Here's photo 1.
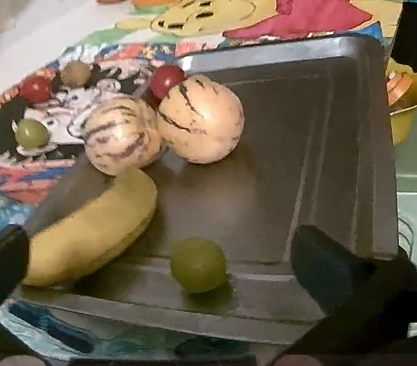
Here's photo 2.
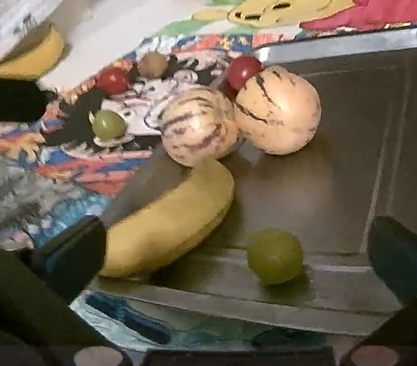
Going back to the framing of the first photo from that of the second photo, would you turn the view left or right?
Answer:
Right.
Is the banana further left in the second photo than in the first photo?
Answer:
No.
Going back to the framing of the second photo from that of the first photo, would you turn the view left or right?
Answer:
Left.
